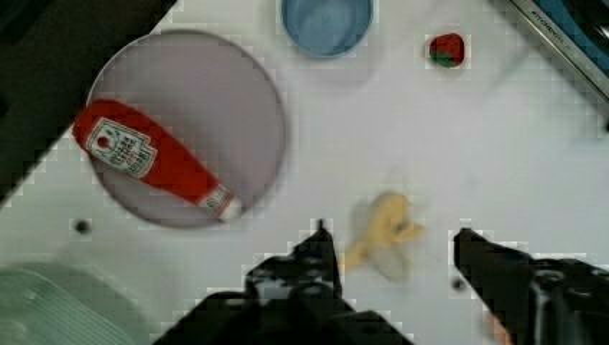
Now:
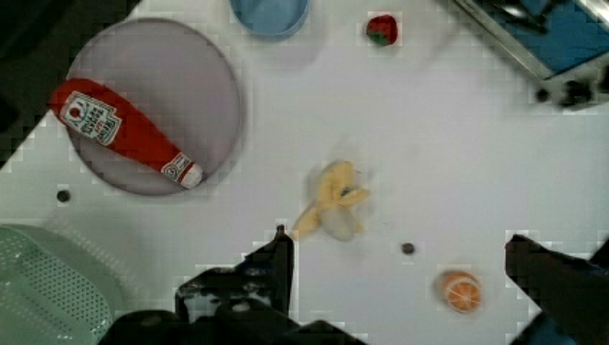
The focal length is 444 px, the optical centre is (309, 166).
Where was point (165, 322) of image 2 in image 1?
on the gripper
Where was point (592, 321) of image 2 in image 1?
on the gripper
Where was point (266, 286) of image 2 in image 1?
on the gripper
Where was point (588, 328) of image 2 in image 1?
on the gripper
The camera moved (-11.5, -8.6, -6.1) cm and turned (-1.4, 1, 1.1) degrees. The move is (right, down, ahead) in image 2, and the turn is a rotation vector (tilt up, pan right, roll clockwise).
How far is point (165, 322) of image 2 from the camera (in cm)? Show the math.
Match in image 1: it moves with the camera, so can't triangulate
Depth by eye ~ 9.6 cm
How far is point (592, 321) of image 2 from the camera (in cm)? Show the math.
Match in image 1: it moves with the camera, so can't triangulate
Depth by eye ~ 11.9 cm
